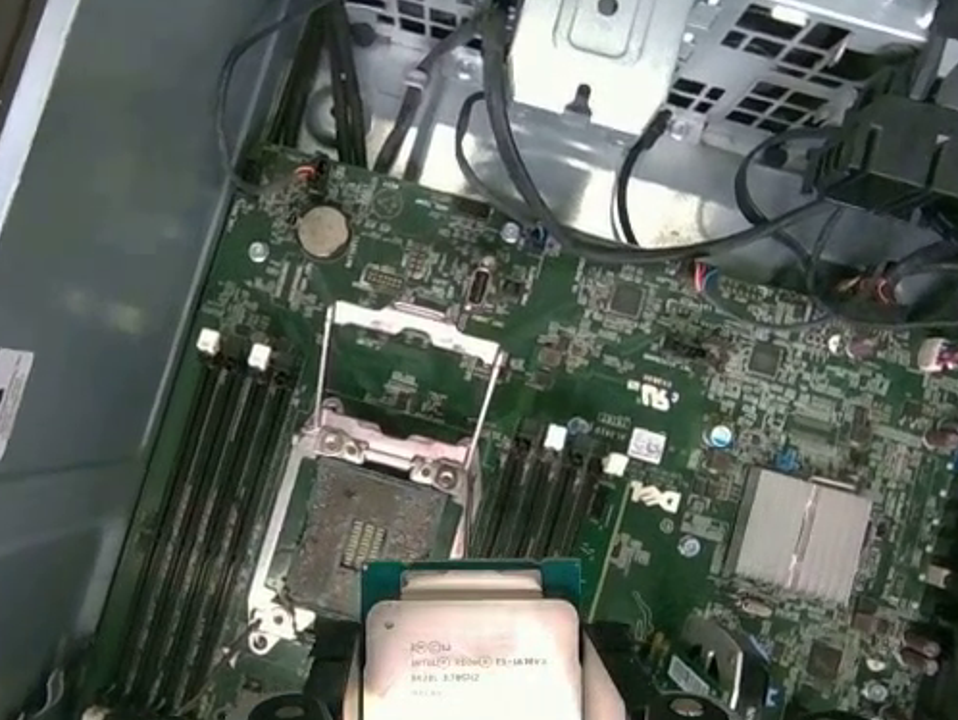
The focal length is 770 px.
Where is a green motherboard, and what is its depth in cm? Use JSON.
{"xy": [737, 476], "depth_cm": 29.6}
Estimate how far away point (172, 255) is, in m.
0.27
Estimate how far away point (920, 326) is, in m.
0.29
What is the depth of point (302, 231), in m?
0.30
